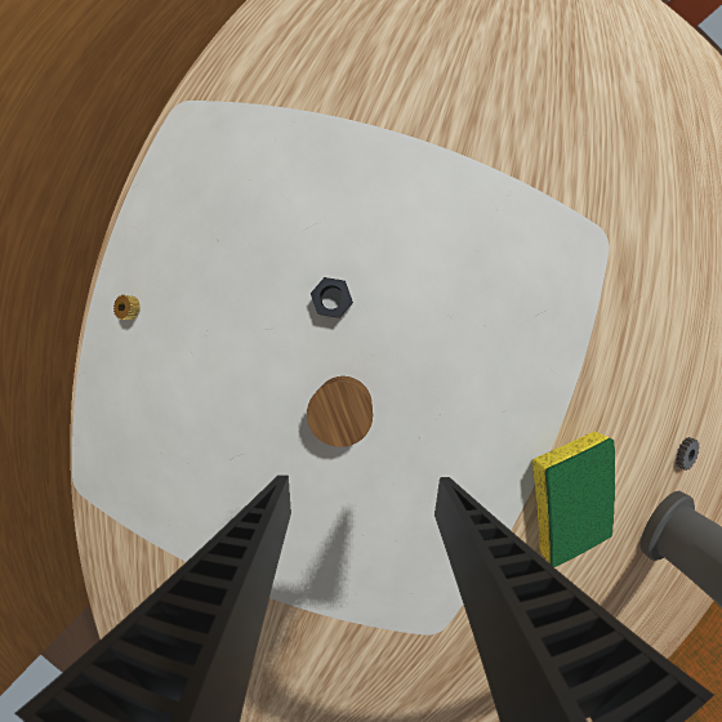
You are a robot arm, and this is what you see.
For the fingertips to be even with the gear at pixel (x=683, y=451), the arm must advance 0.095 m.
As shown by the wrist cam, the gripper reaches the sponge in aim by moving down.
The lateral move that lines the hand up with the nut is 0.028 m left.
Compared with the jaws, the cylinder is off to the left.
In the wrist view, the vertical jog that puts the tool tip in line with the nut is 0.078 m up.
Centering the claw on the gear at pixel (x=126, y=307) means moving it 0.193 m left and 0.078 m up.
